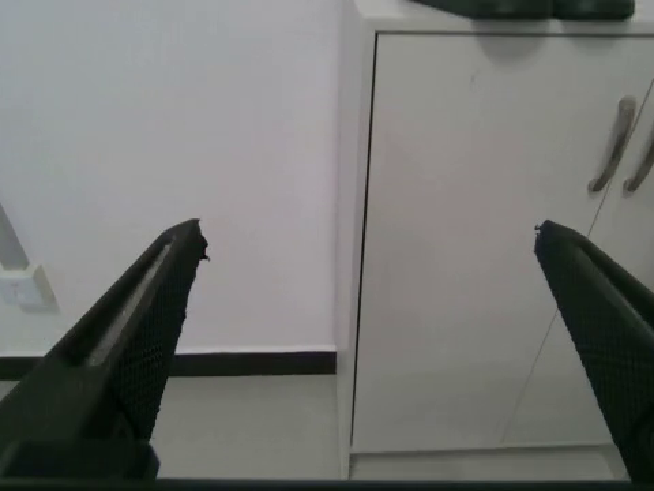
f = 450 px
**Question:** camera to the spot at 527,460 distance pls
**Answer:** It's about 0.759 m away.

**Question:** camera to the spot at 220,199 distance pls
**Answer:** It's about 0.663 m away.

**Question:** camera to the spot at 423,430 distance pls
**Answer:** It's about 0.623 m away.

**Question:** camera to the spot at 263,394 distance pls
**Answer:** It's about 0.831 m away.

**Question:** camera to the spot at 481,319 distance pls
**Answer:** It's about 0.493 m away.

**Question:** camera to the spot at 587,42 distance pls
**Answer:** It's about 0.329 m away.

